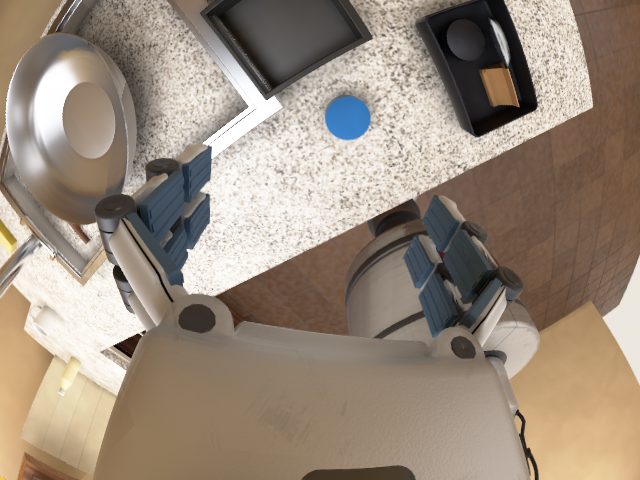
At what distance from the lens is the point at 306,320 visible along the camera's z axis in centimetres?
206.5

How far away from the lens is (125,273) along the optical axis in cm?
6.3

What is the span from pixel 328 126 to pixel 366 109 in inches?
2.17

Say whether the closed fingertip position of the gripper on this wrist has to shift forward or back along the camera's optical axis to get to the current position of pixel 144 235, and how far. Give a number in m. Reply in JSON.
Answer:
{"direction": "back", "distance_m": 0.082}

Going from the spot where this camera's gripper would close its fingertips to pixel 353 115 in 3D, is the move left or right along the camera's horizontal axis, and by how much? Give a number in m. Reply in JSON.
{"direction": "right", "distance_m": 0.044}

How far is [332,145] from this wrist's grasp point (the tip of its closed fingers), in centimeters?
26.2

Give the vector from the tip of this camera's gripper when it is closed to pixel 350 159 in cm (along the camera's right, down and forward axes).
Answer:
(4.6, -10.1, 24.6)

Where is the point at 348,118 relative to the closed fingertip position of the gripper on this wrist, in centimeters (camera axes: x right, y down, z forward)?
(3.8, -14.0, 18.6)

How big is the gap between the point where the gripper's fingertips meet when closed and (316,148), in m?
0.262

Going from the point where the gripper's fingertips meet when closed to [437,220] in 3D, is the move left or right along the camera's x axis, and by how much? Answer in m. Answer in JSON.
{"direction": "right", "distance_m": 0.062}

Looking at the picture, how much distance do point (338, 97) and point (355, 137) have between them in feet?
0.193

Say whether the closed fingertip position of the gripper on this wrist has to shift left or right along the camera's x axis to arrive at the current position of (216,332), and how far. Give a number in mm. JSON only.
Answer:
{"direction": "left", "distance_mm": 19}

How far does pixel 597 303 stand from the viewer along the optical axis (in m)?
2.255

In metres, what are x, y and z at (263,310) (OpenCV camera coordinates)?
(-0.425, 0.531, 1.995)

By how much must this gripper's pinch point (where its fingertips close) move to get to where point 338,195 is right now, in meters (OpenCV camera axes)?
(0.030, -0.052, 0.282)

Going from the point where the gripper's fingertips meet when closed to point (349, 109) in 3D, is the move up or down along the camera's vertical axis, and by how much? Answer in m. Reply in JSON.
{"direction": "up", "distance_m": 0.150}

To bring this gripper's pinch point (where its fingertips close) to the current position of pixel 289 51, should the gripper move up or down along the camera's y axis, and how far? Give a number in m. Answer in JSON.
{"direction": "up", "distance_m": 0.213}

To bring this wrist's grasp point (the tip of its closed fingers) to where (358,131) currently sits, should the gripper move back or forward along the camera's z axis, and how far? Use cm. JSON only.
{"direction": "forward", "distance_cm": 19.6}

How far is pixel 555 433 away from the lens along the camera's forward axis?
1542mm
